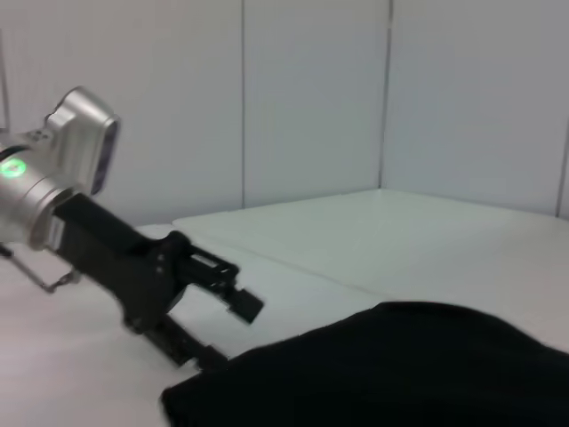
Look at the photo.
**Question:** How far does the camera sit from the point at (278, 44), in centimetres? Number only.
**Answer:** 102.7

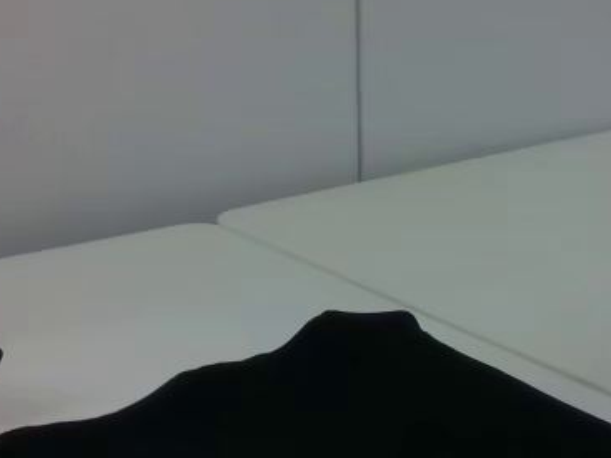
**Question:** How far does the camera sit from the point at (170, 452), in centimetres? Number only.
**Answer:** 46.3

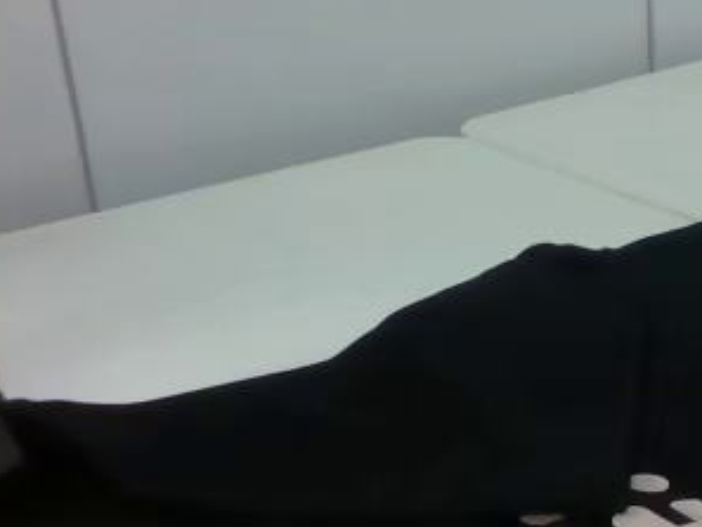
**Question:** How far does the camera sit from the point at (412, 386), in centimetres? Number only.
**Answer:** 53.8

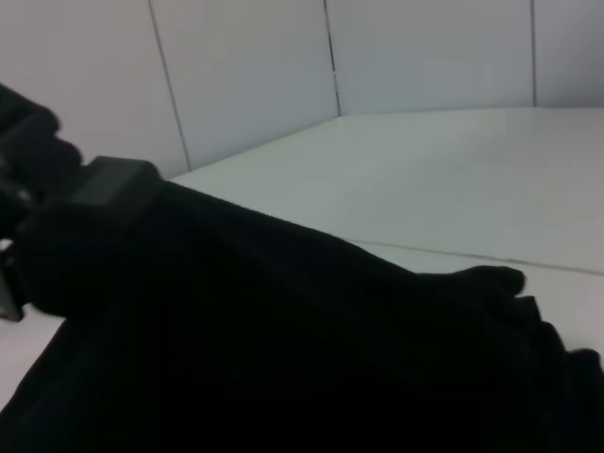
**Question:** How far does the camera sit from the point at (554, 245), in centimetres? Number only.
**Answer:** 44.3

